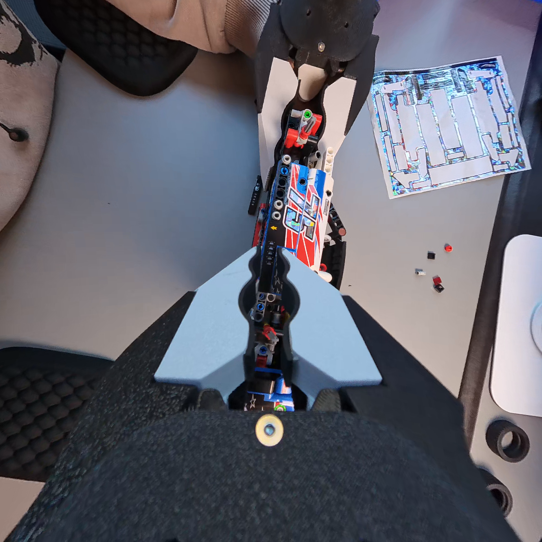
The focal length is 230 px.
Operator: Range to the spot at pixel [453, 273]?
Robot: Roughly 29.2 cm from the viewpoint.
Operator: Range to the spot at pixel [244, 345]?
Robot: Roughly 7.3 cm from the viewpoint.
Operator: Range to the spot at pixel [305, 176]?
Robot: Roughly 16.8 cm from the viewpoint.
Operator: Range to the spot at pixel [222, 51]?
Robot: Roughly 27.3 cm from the viewpoint.
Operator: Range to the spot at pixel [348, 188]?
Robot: Roughly 29.0 cm from the viewpoint.
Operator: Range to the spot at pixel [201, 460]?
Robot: Roughly 4.5 cm from the viewpoint.
